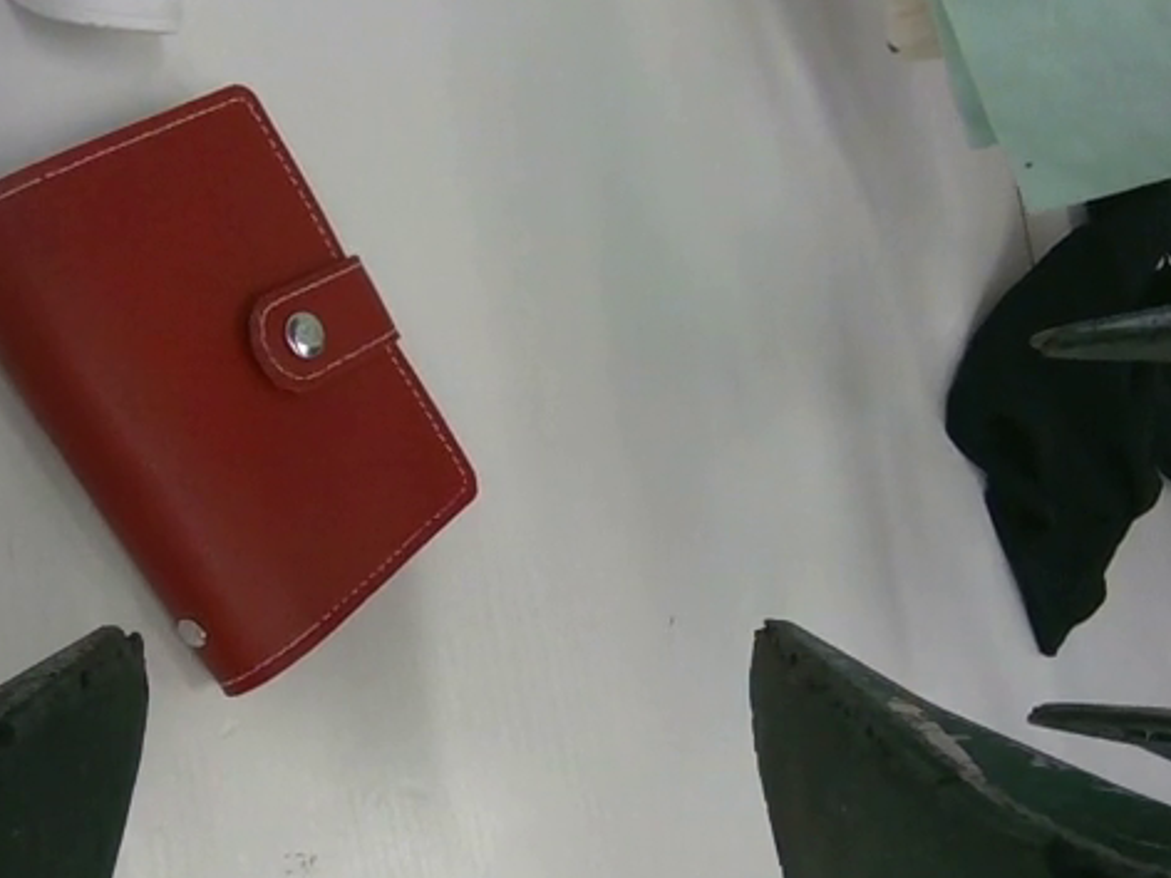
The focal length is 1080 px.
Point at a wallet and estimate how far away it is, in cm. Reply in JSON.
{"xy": [167, 301], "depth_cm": 20.6}
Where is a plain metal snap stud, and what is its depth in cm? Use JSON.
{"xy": [306, 328], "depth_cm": 22.2}
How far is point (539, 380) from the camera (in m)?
0.294
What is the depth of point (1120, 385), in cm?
47.0
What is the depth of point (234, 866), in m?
0.221
